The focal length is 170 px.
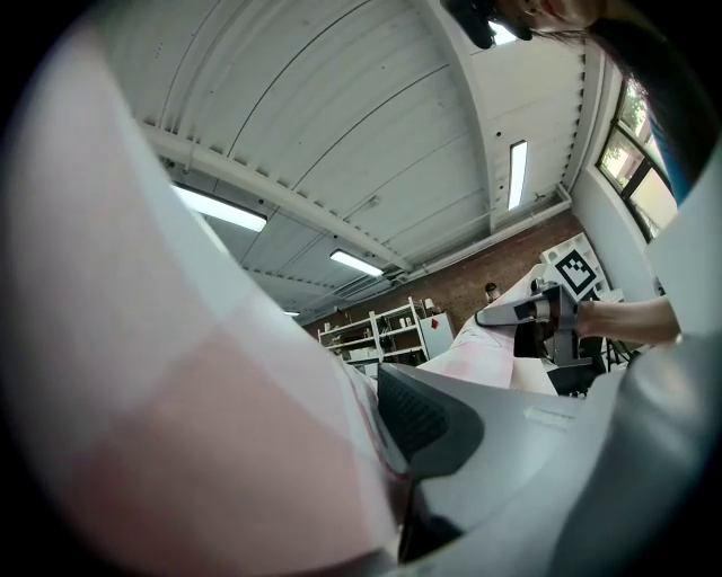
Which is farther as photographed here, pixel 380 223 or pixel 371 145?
pixel 380 223

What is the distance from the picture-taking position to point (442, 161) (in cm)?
156.5

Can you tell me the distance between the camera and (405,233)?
9.106ft

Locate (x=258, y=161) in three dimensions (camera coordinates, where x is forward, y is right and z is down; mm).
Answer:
(1215, -940, -1113)

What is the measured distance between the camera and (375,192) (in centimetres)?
186.9

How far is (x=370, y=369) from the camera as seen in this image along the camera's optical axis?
3.375 meters

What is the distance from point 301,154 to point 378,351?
3.521 metres

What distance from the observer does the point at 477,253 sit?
315.6cm

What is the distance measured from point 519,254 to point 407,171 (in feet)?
9.347

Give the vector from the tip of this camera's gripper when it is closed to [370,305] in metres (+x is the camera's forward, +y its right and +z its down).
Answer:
(4.411, 0.218, 0.550)

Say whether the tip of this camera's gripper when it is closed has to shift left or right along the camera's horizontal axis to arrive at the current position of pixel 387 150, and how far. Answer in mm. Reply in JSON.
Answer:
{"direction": "right", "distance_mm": 238}

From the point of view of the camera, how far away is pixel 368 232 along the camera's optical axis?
2.563m

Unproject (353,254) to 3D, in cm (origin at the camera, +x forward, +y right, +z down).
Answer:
(305.7, -15.4, -53.5)

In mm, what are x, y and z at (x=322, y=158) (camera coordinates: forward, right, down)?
(1365, -375, -1176)

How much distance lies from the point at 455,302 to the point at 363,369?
2.414 m

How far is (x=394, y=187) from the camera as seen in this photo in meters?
1.855

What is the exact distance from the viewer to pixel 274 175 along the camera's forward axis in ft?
4.575

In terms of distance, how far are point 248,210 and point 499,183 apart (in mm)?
3178

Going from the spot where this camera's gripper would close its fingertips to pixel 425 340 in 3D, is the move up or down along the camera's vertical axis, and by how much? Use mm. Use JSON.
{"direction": "down", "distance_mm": 1013}

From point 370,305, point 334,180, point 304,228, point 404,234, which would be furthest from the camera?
point 370,305

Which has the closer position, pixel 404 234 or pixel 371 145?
pixel 371 145

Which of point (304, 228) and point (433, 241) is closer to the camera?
point (304, 228)

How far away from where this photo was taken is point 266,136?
104.0 cm

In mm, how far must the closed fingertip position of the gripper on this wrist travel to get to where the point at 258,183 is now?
1808

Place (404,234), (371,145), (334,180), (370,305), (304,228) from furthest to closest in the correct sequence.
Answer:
1. (370,305)
2. (404,234)
3. (304,228)
4. (334,180)
5. (371,145)

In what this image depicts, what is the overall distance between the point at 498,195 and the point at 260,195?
326.1 centimetres

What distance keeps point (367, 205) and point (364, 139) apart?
2.791 ft
